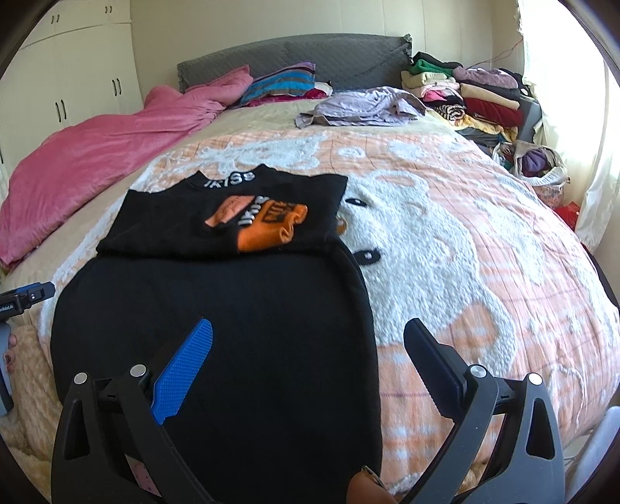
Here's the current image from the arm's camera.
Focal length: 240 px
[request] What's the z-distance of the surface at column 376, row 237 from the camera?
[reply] About 25.5cm from the camera.
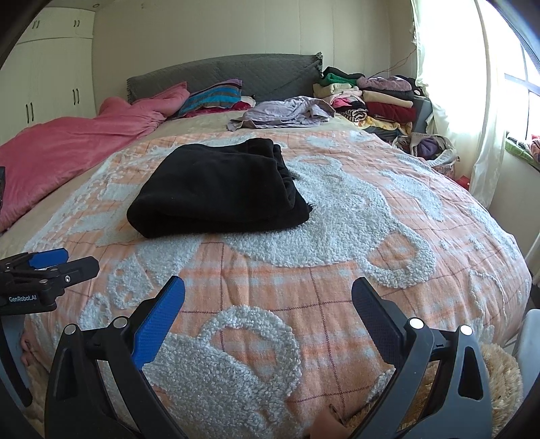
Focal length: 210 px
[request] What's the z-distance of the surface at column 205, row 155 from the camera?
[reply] About 27.4cm from the camera.
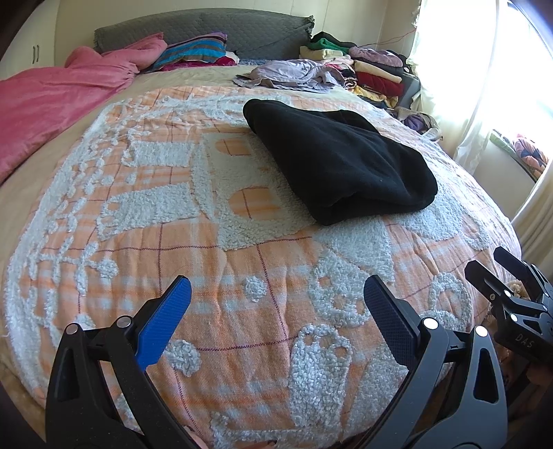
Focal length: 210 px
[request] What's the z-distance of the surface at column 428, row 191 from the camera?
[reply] About 21.0cm from the camera.
